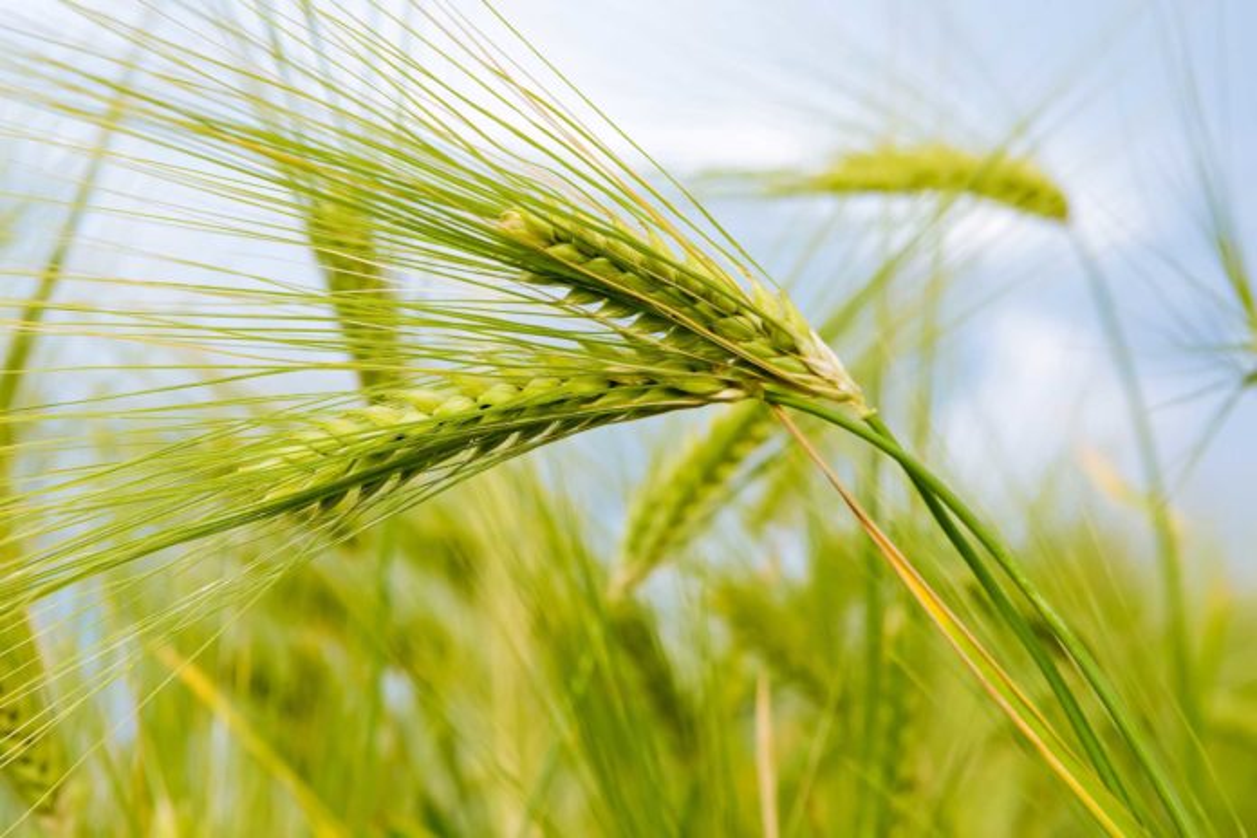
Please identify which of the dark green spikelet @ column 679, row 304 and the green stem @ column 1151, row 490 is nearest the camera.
the dark green spikelet
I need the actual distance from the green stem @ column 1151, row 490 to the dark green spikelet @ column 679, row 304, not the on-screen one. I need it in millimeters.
211 millimeters
